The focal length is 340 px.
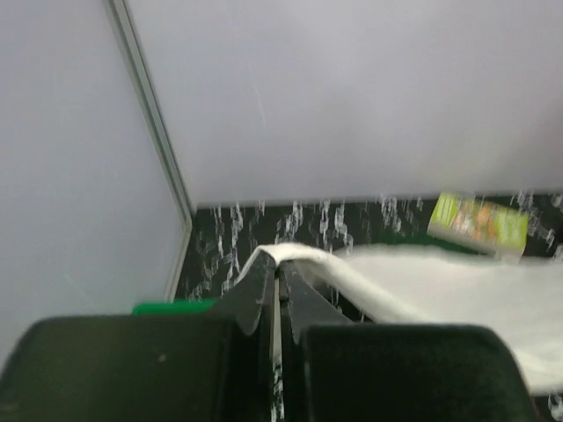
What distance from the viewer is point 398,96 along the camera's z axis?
0.716m

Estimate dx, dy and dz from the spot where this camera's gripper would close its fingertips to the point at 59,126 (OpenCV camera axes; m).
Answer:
(-0.298, -0.138, 0.306)

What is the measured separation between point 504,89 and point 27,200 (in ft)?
2.811

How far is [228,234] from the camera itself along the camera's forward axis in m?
0.858

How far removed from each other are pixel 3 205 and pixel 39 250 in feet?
0.238

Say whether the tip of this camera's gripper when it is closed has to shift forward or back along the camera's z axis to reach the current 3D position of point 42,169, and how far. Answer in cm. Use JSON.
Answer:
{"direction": "forward", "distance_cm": 27.6}

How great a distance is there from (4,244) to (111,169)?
9.34 inches

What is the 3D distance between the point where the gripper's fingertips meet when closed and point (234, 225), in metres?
0.742

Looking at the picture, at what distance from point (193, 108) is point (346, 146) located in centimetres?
35.4

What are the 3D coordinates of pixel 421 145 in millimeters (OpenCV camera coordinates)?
(326, -161, 801)

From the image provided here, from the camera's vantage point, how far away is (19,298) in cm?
38.5

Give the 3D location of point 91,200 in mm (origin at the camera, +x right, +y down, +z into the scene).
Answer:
(-293, -21, 523)

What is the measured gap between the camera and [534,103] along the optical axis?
728 millimetres

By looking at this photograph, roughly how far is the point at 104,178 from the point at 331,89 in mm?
463

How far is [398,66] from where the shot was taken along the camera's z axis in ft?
2.205

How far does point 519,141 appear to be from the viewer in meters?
0.796

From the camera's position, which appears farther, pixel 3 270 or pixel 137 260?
pixel 137 260

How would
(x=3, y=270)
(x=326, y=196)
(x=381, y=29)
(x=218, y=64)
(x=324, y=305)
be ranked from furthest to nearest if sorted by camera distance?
(x=326, y=196) > (x=218, y=64) > (x=381, y=29) > (x=3, y=270) > (x=324, y=305)

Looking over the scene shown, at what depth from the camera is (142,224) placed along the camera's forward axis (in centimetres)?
68.7

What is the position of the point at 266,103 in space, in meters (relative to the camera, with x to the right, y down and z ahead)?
(-0.034, -0.235, 0.725)

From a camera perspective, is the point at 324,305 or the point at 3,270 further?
the point at 3,270

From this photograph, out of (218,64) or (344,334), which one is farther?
(218,64)

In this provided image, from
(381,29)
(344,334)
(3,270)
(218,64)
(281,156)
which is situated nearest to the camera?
(344,334)

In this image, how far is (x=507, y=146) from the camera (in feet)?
2.636

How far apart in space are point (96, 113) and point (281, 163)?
1.367ft

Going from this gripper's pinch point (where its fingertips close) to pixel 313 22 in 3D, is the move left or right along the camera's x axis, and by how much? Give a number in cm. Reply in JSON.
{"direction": "right", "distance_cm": 5.8}

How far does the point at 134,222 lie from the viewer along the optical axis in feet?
2.136
